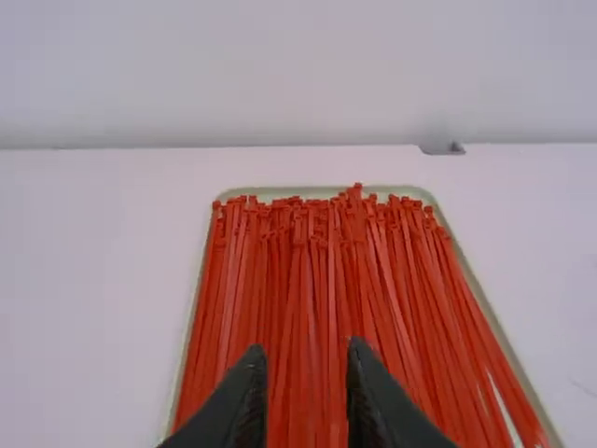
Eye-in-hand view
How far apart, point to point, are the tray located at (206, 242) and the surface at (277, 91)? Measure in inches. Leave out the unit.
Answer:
10.1
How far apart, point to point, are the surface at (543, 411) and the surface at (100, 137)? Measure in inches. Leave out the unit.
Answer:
24.2
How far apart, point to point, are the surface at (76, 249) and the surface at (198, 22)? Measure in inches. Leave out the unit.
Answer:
12.1
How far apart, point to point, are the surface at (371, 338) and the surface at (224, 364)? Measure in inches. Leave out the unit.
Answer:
4.6
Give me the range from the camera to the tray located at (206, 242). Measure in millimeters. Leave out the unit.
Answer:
374
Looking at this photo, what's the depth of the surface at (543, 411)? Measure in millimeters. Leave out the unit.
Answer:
264
